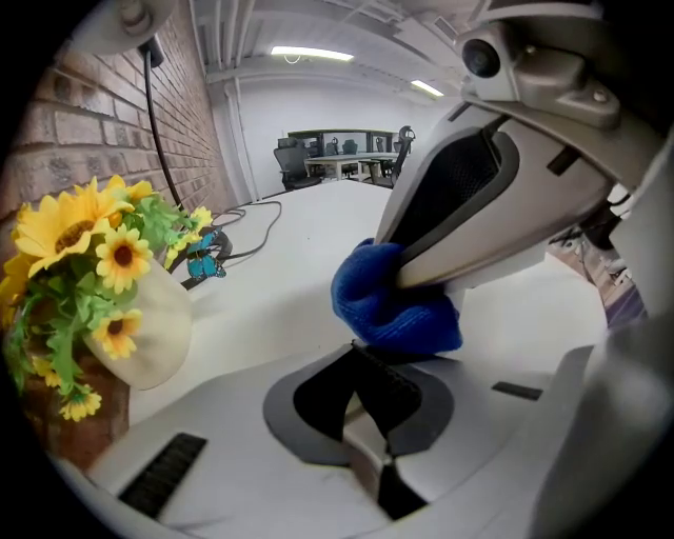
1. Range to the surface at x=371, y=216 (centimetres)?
About 29.2 cm from the camera.
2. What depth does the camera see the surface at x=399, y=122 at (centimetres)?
Somewhere near 355.2 cm.
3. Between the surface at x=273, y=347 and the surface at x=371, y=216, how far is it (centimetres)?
Approximately 26.0 cm.
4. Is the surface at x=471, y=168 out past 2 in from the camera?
yes
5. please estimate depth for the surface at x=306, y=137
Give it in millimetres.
It's roughly 2896 mm from the lens.
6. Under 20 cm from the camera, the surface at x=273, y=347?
yes
